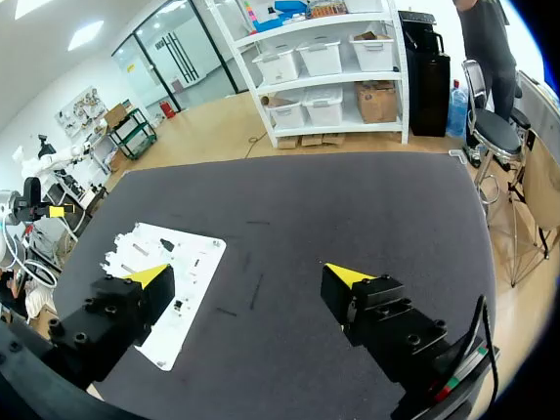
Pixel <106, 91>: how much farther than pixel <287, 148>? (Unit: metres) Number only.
0.66
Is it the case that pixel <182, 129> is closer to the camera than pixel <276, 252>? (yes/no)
no
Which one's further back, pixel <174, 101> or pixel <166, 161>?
pixel <174, 101>
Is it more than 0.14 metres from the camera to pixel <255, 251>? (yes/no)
yes
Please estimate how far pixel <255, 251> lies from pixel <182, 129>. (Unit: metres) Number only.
3.02
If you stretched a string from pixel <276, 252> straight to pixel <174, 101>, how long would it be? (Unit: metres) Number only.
3.82
